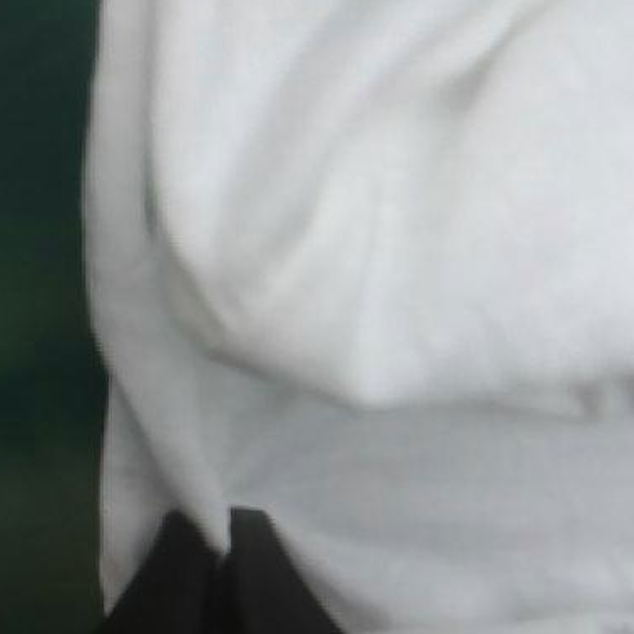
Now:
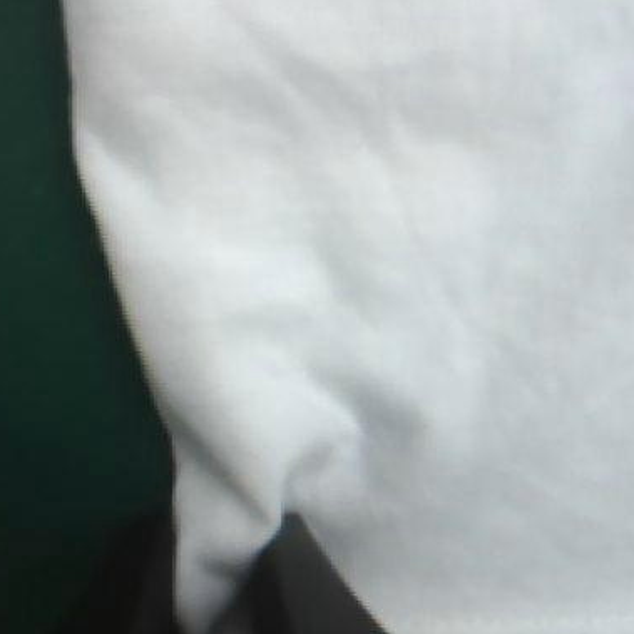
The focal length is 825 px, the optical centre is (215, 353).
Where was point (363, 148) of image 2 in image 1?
out of view
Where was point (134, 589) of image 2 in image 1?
on the gripper
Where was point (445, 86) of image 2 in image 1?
out of view
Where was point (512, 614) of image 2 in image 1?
out of view
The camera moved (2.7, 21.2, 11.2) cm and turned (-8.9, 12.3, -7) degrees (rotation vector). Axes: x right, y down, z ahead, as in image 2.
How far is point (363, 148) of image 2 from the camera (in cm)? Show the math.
Same point in image 1: out of view, so can't triangulate
Depth ≈ 9.7 cm
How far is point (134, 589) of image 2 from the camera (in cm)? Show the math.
Same point in image 1: it moves with the camera, so can't triangulate
Depth ≈ 9.2 cm
